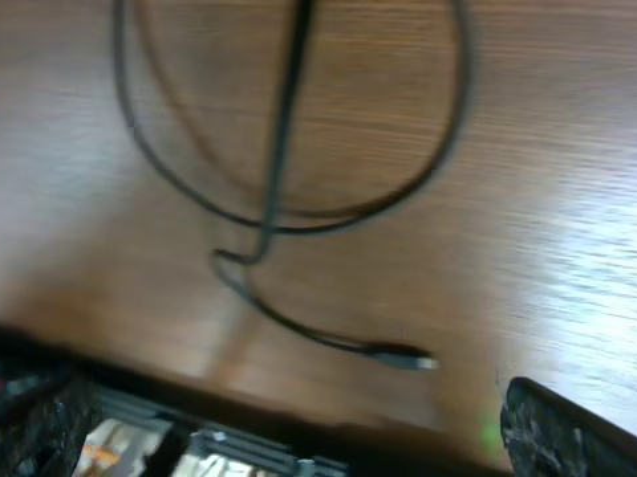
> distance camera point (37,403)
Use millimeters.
About 74 mm
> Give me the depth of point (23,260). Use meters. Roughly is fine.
About 0.33 m
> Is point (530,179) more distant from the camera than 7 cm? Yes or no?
Yes
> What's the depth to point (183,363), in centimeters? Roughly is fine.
About 34 cm
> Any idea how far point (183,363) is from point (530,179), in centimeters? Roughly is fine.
About 28 cm
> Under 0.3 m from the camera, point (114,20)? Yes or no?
Yes
